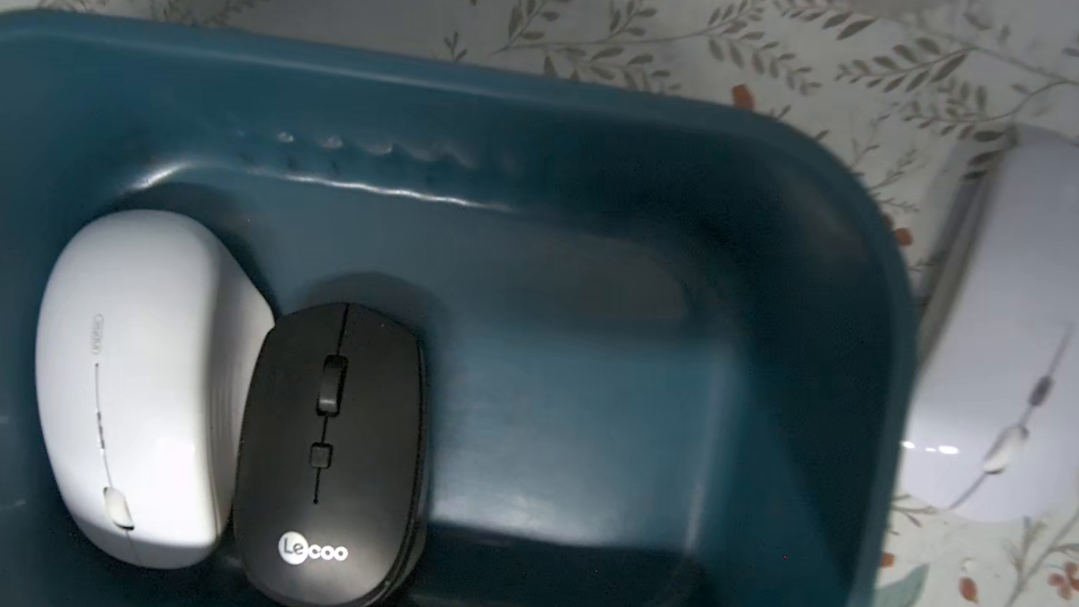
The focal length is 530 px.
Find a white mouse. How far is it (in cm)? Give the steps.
Position in the image: (156, 318)
Endpoints: (102, 548), (180, 216)
Apparent span = sqrt((180 - 102)^2 + (548 - 216)^2) = 341 px
Real span: about 10.4 cm
Distance = focal length * real span / apparent span = 530 * 10.4 / 341 = 16.2 cm
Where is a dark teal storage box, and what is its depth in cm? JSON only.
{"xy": [636, 262], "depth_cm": 17.4}
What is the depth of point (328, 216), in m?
0.178
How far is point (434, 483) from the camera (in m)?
0.183
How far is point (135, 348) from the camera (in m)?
0.154
